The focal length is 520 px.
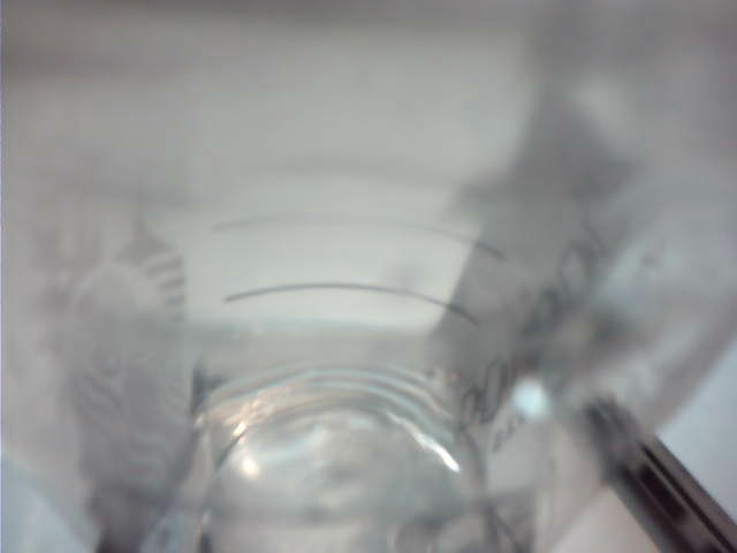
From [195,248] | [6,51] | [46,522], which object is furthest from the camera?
[6,51]

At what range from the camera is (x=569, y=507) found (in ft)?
0.416

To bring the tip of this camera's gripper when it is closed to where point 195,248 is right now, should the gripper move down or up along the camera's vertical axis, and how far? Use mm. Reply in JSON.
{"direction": "up", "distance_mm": 51}

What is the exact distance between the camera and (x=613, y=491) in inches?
5.10

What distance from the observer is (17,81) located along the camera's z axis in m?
0.286

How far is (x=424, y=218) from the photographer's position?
0.258 meters

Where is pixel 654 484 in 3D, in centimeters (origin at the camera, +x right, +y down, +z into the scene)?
(6.6, 5.0, 12.6)

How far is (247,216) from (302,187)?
3.7 cm

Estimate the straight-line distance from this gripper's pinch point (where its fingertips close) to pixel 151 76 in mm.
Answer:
292

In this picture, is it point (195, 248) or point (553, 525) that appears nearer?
point (553, 525)

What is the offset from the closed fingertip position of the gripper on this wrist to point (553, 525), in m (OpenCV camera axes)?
(0.051, 0.021, 0.030)

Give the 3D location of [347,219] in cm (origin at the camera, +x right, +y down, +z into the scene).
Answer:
(-1.5, -2.8, 25.3)

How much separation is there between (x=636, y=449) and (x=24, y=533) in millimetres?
144

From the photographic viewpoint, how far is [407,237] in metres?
0.244

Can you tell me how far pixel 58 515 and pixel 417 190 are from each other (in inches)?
8.14

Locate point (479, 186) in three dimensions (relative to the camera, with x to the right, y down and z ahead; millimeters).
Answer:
(55, -49, 282)

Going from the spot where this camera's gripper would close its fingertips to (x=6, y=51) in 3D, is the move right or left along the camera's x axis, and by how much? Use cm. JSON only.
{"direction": "left", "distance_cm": 20.1}

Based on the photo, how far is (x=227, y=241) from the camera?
9.03 inches

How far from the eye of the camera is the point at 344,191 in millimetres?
271

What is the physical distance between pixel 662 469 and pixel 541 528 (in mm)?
31

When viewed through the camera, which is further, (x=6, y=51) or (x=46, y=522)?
(x=6, y=51)

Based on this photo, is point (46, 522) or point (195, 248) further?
point (195, 248)

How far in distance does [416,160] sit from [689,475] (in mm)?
213

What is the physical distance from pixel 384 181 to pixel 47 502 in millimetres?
204

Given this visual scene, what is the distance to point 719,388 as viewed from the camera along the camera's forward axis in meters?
0.137

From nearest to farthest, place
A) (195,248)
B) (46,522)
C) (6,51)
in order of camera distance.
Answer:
(46,522)
(195,248)
(6,51)

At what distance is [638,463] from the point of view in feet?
0.427
